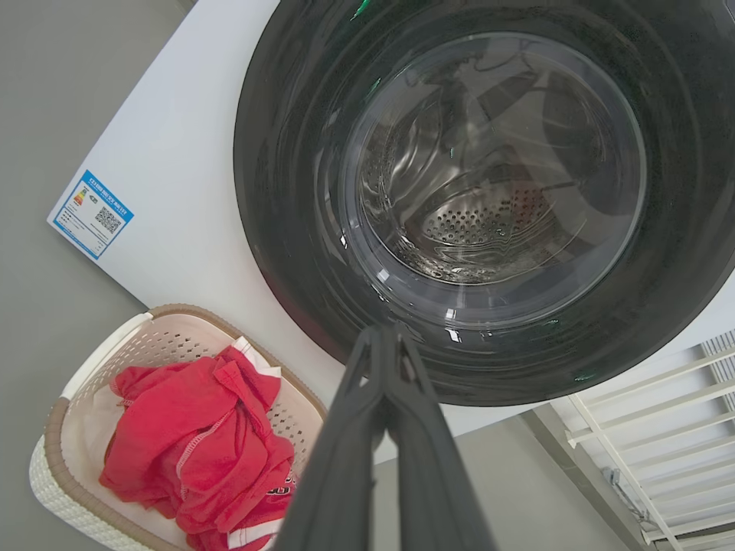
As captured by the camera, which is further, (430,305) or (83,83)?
(83,83)

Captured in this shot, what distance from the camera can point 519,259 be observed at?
398 millimetres

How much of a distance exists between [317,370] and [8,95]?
563 millimetres

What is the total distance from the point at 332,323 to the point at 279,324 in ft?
0.318

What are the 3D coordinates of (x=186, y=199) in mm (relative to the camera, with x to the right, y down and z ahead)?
(-187, -79, 400)

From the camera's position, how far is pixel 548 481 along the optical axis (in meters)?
1.241

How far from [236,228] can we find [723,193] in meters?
0.443

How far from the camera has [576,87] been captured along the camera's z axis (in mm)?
296

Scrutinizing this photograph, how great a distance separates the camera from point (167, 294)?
1.574ft

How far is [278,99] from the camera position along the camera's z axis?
0.300 metres

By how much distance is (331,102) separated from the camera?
31.2 centimetres

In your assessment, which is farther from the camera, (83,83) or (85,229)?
(83,83)

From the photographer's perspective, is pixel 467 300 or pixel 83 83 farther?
pixel 83 83

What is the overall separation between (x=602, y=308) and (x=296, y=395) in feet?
1.179

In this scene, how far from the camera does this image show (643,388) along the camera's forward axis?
107.7cm

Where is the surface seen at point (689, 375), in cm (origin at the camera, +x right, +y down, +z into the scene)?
(96.2, 30.1, 104.3)

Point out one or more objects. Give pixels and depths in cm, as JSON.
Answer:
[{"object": "door", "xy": [503, 176], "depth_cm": 35.9}, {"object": "clothes", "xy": [196, 451], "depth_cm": 34.8}, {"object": "white slatted rack", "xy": [710, 413], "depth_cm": 110.6}]

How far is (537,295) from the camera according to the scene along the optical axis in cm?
40.2
